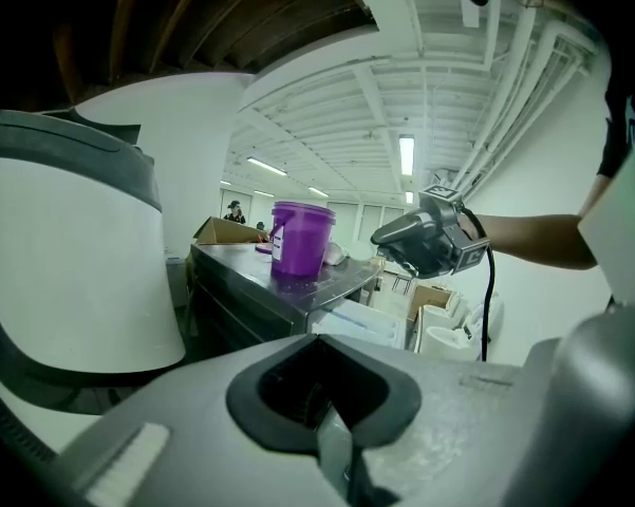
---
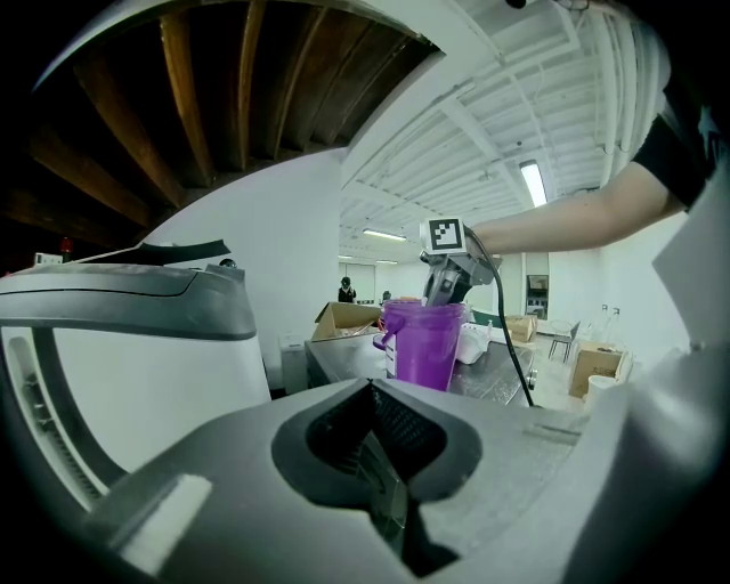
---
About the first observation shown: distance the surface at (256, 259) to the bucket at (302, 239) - 18.2 centimeters
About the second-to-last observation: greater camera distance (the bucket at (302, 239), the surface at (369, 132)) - the surface at (369, 132)
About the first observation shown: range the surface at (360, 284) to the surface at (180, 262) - 100.4 centimeters
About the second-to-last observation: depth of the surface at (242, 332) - 31.1 centimeters
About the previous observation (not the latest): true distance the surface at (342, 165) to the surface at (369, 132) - 175.9 centimeters
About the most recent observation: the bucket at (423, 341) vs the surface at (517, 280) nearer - the bucket at (423, 341)
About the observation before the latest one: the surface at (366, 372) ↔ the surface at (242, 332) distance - 33.3 centimeters
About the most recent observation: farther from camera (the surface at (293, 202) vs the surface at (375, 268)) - the surface at (375, 268)
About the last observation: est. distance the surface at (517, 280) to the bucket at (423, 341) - 581.7 centimeters
